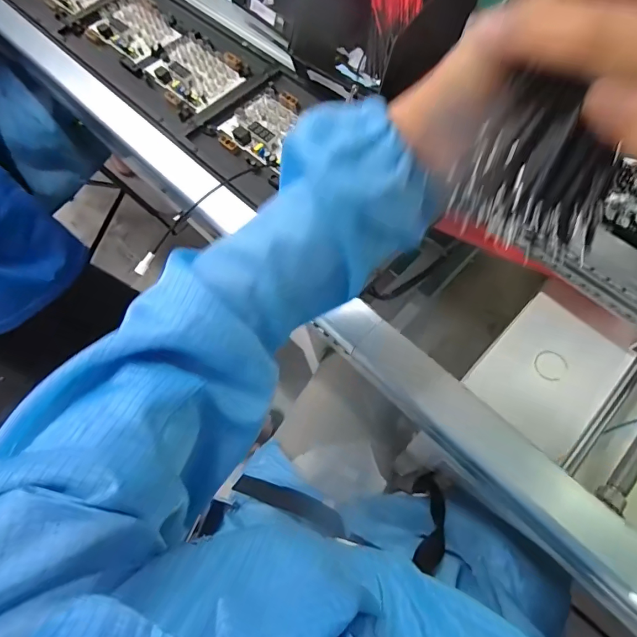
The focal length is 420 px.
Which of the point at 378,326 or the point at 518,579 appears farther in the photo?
the point at 518,579

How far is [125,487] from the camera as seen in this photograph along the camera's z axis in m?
0.21

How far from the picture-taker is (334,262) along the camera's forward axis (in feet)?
0.83

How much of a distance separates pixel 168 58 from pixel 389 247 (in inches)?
23.42

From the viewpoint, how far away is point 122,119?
1.19 meters

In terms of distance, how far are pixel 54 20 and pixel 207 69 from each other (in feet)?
1.02

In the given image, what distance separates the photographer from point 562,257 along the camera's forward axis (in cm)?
46.9

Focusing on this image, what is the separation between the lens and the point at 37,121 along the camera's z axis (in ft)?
3.06

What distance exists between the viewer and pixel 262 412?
0.945 feet

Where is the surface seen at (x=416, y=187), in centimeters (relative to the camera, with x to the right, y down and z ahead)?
(5.3, -7.0, 21.7)

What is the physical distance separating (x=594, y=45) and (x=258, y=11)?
0.62 metres

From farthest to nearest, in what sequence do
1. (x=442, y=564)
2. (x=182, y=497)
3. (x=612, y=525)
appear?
(x=442, y=564) → (x=612, y=525) → (x=182, y=497)

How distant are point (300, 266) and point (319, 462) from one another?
1.337ft

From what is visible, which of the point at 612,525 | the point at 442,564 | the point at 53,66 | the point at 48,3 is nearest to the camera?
the point at 612,525

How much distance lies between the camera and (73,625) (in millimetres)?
162

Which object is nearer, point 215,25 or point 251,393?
point 251,393

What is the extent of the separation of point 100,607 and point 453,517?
44.3cm

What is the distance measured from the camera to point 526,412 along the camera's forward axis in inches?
19.79

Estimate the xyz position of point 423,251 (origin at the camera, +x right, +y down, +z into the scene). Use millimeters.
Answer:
(243, -157, 940)

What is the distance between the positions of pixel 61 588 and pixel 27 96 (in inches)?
41.64

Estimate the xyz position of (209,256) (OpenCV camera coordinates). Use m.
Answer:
(-0.071, -0.042, 0.279)

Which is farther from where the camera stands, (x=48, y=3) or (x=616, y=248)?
(x=48, y=3)

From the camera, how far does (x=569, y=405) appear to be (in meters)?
0.50
